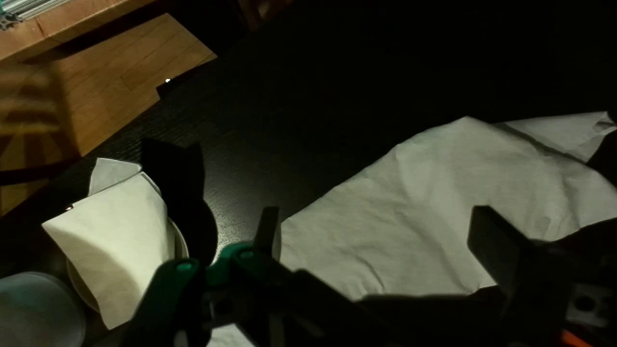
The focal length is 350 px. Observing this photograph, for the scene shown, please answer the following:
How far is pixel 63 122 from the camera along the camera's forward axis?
136.9 centimetres

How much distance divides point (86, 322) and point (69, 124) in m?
1.09

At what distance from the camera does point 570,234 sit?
1.657ft

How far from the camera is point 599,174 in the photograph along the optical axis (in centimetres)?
46.9

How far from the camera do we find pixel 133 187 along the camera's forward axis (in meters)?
0.43

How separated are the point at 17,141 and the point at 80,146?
0.26 meters

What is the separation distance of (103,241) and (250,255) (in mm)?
426

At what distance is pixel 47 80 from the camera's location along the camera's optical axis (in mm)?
1368

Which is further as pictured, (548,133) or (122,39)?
(122,39)

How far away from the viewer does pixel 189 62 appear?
1.33m

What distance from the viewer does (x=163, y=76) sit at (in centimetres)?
133.8

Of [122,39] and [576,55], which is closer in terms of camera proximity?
[576,55]

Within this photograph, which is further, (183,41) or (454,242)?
(183,41)

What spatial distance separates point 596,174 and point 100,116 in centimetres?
149.9

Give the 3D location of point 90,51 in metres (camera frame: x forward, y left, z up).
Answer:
(1.353, 0.842, 0.475)

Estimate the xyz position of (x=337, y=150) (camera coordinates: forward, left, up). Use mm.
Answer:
(512, -39, 38)

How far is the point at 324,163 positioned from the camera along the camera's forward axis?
51.4 centimetres

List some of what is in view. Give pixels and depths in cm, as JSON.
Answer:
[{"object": "white cloth", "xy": [118, 231], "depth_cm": 44.9}, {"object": "long white sheet", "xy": [414, 217], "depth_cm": 50.8}, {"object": "bowl", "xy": [181, 245], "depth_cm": 48.5}]
